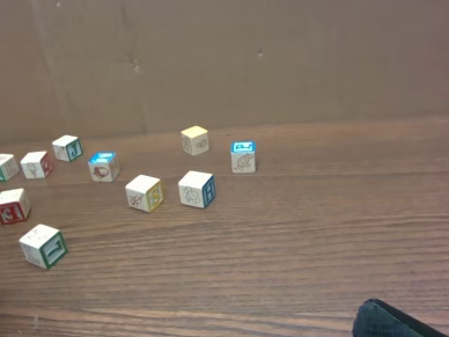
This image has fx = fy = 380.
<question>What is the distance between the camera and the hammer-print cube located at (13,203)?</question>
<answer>About 17.5 in from the camera.</answer>
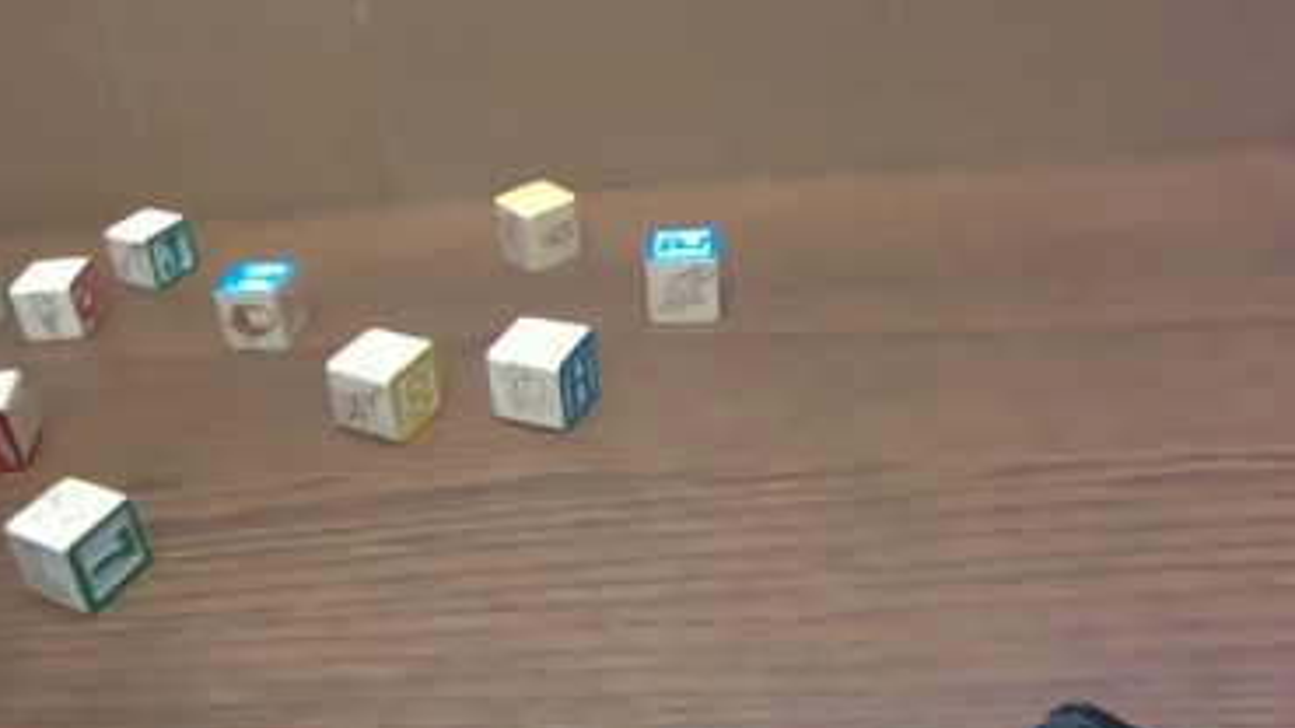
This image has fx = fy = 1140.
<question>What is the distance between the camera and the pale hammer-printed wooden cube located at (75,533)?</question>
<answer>About 14.4 in from the camera.</answer>
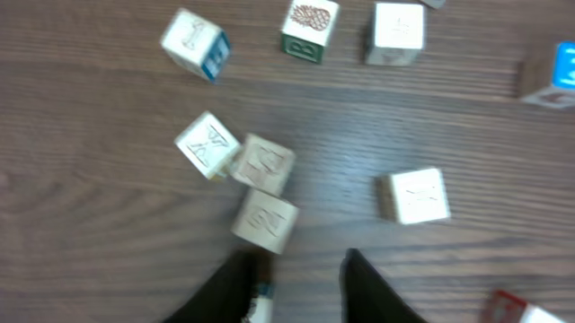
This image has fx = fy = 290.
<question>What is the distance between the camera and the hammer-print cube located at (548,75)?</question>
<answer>About 7.2 in from the camera.</answer>
